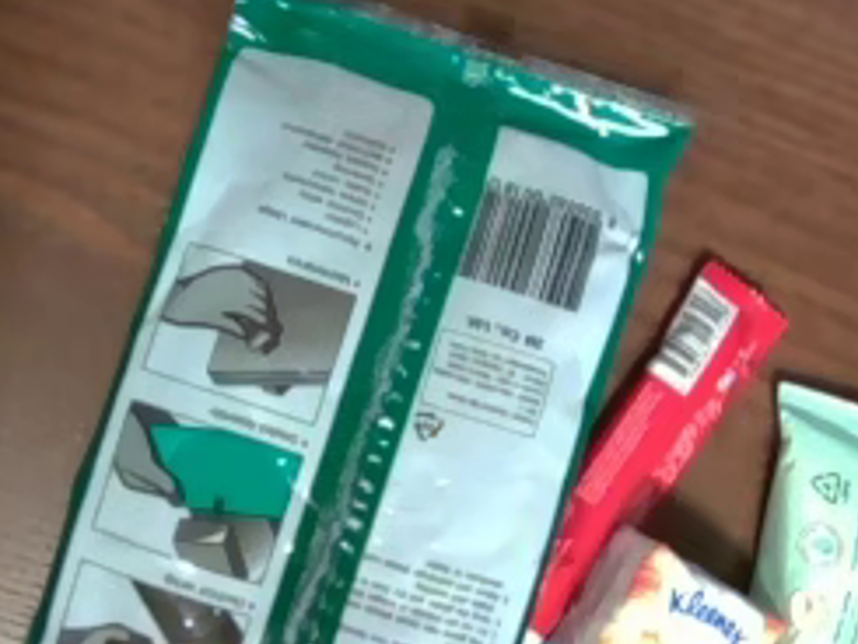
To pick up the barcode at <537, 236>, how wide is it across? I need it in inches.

About 1.4 inches.

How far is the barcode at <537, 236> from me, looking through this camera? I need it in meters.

About 0.328 meters from the camera.

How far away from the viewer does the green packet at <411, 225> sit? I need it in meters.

Looks like 0.326 meters.

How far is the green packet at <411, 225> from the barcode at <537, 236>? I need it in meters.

approx 0.037 meters

